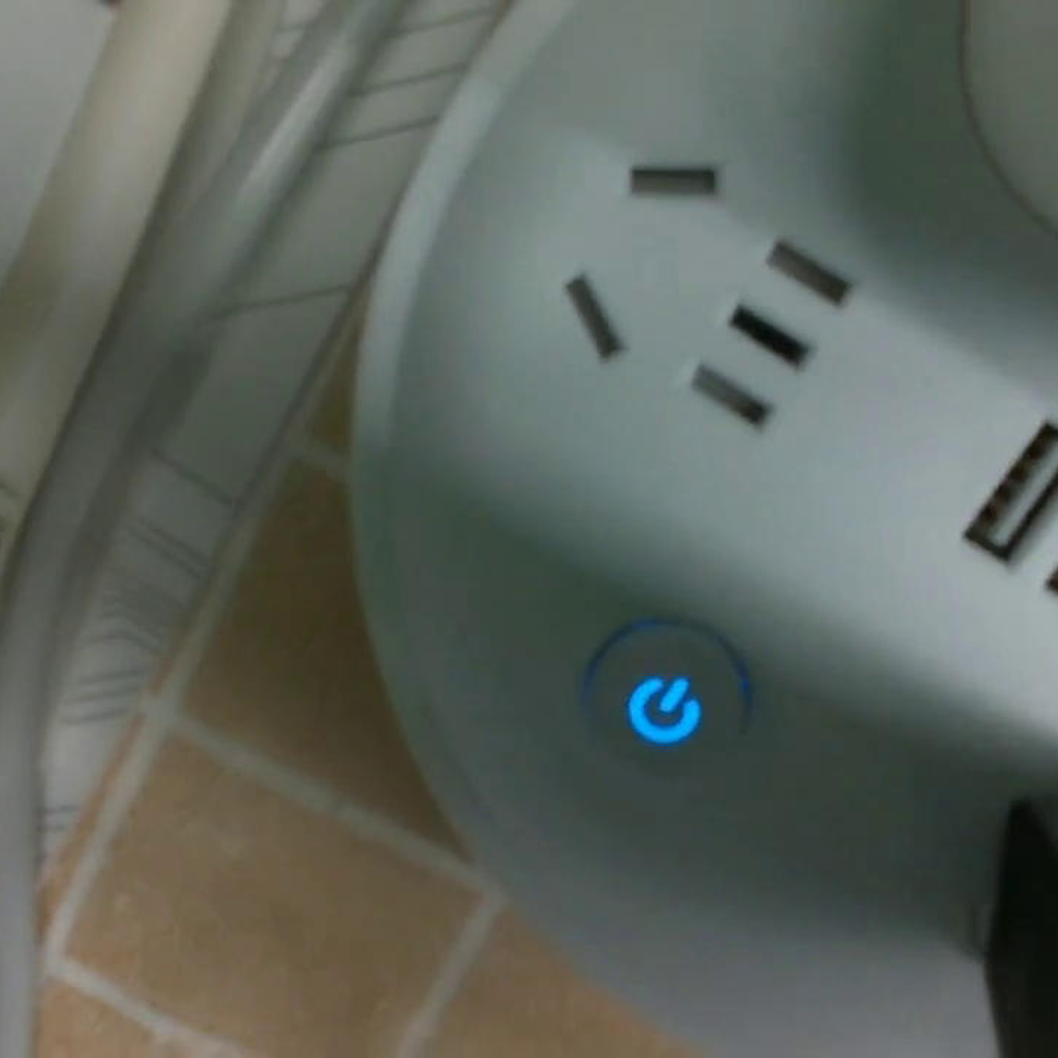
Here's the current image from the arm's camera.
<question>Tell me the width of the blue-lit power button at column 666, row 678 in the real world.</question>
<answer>roughly 16 mm</answer>
